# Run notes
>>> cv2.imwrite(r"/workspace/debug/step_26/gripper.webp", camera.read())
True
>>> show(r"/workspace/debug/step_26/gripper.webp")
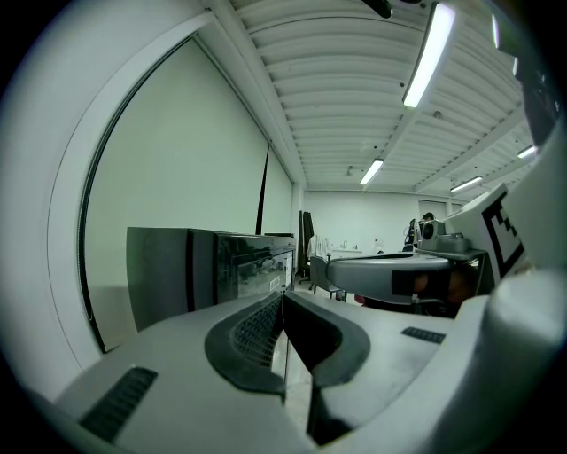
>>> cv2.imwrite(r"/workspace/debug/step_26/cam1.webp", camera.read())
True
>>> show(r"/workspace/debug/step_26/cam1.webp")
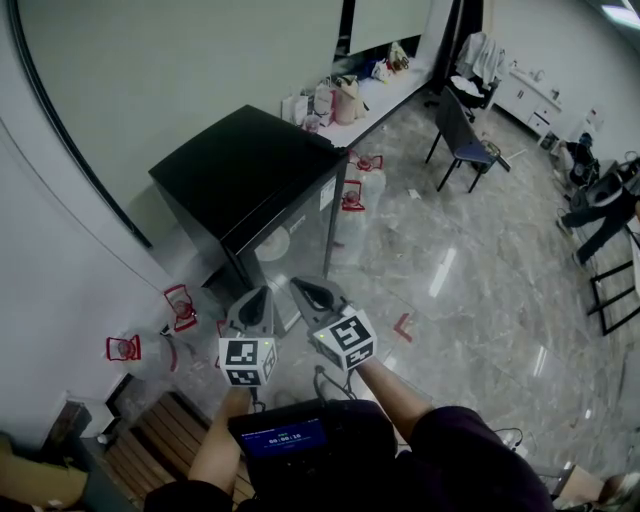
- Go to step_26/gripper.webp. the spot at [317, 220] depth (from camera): 4.28 meters
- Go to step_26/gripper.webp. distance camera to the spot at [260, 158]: 1.77 meters
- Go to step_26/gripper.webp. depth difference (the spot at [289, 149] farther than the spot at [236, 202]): 0.99 meters
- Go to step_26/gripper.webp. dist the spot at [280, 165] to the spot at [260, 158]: 0.89 meters
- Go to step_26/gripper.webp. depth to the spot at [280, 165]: 2.57 meters
